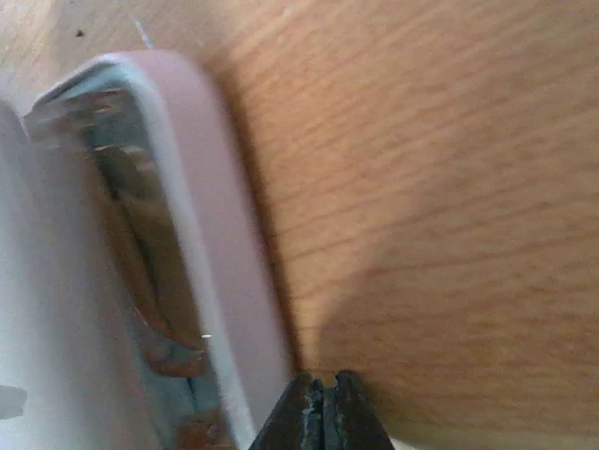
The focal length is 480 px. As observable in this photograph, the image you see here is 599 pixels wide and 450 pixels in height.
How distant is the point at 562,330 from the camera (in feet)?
0.20

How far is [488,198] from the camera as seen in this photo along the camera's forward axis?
62 mm

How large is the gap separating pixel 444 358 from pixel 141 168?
0.237 ft

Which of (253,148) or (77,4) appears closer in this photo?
(253,148)

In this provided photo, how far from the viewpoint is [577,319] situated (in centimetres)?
5.8

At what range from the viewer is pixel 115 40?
0.11 metres

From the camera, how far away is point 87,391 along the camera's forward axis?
0.315 ft

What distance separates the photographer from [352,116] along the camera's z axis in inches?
2.87

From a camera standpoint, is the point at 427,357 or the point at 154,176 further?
the point at 154,176

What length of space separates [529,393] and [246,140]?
64 mm

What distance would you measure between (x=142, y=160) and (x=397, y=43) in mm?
62

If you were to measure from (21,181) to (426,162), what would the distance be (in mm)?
73

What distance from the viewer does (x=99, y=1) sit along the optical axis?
113 mm

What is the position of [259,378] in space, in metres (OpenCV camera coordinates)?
(-0.007, 0.029, 0.089)

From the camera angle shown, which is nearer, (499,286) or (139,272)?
(499,286)

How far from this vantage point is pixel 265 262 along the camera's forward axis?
9.9 centimetres

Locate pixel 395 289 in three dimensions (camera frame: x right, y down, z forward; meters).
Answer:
(0.016, 0.010, 0.077)

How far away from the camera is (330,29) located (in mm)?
71

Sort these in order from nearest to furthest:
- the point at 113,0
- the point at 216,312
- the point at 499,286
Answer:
the point at 499,286, the point at 216,312, the point at 113,0

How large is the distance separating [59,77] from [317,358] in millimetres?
110

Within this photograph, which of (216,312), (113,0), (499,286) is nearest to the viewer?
(499,286)

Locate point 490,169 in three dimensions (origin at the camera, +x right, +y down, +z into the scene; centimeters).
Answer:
(2.5, -0.7, 6.0)

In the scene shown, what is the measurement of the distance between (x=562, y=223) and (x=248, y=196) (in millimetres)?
55
